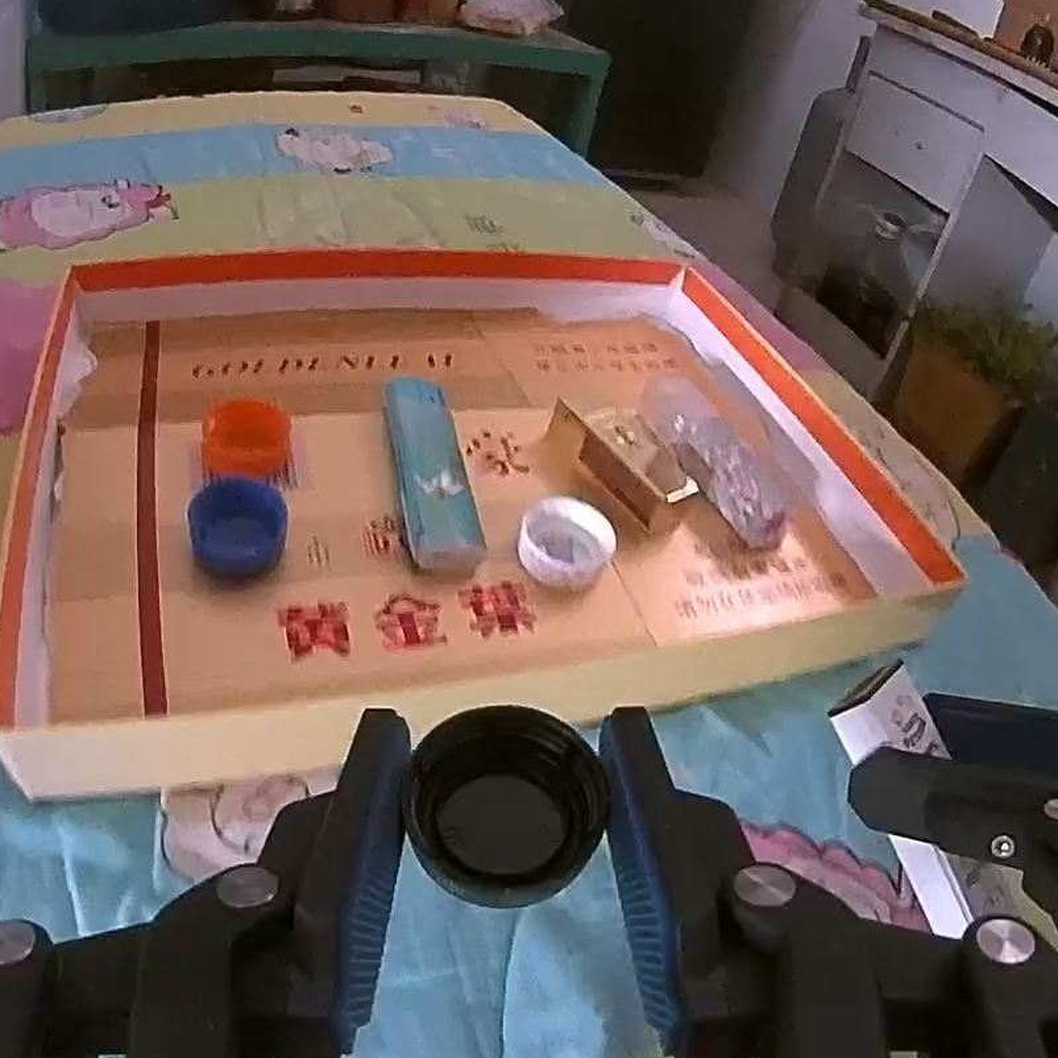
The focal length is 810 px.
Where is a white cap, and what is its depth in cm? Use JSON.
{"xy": [564, 542], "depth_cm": 26.5}
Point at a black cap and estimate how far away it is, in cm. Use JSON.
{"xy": [503, 820], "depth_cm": 11.7}
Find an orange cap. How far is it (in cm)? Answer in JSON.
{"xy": [247, 439], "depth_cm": 26.4}
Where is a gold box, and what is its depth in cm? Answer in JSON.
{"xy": [625, 467], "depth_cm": 28.3}
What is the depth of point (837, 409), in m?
0.389
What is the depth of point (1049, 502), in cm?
111.6
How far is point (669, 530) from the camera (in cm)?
28.8
